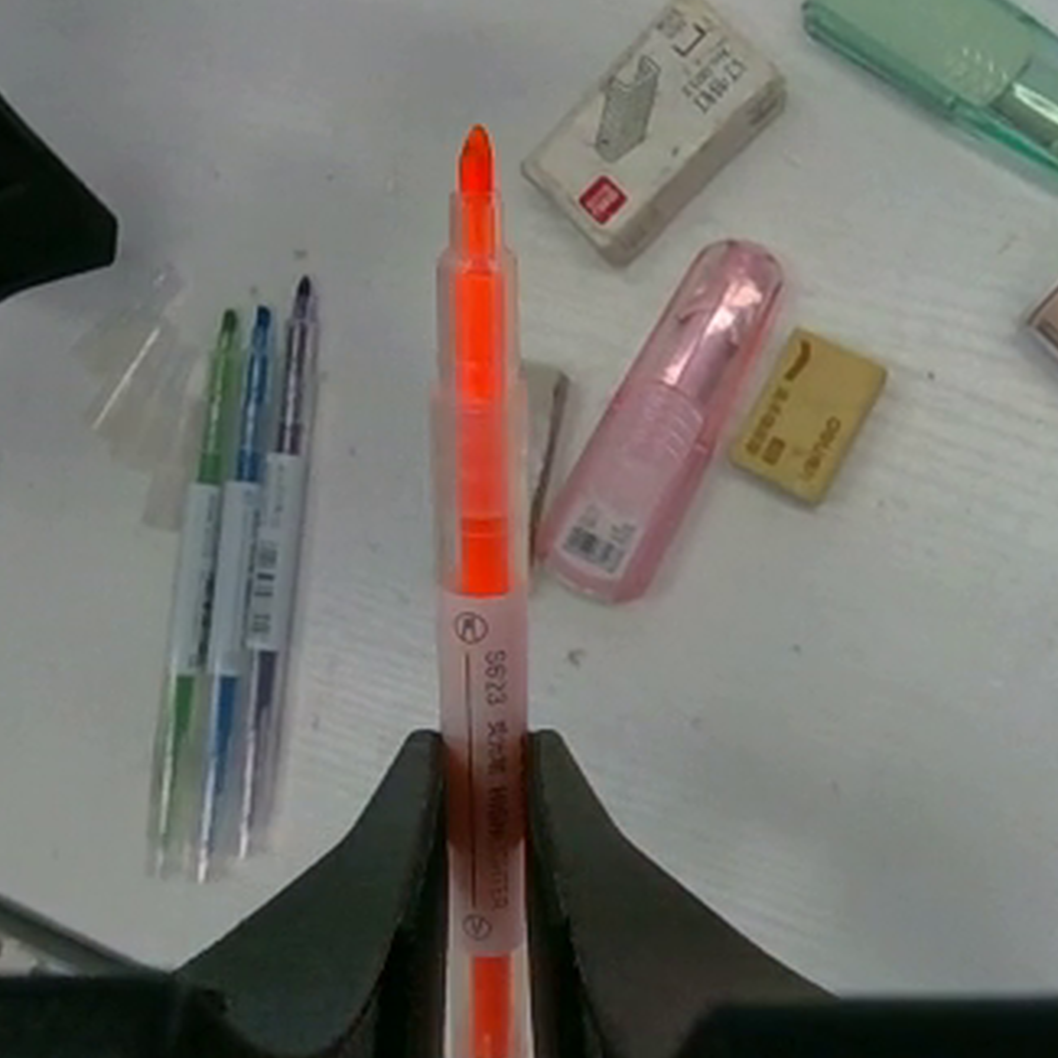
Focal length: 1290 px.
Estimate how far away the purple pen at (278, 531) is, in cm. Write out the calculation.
Actual span ≈ 14.3 cm
Endpoints: (249, 851), (301, 281)
Span in pixels = √((301 - 249)² + (851 - 281)²) = 572 px
Depth = focal length × actual span / span in pixels = 1290 × 14.3 / 572 = 32.2 cm
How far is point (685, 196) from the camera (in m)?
0.287
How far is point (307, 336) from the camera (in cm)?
31.9
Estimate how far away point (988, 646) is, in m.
0.273
